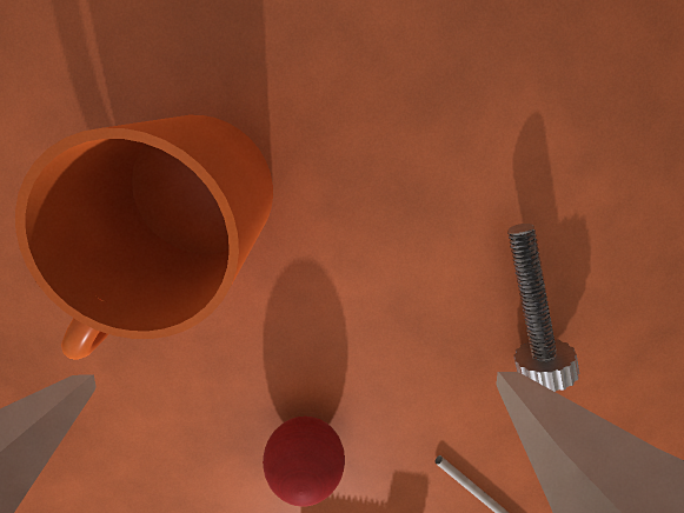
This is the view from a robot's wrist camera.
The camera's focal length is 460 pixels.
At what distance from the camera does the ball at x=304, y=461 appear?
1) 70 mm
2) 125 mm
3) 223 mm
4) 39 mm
3
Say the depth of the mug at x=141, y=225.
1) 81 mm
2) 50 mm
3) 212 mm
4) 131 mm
3
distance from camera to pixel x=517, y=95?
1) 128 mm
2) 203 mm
2
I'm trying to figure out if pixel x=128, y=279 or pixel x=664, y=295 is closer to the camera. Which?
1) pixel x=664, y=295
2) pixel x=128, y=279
2
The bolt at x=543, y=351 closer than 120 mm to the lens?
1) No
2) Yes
1
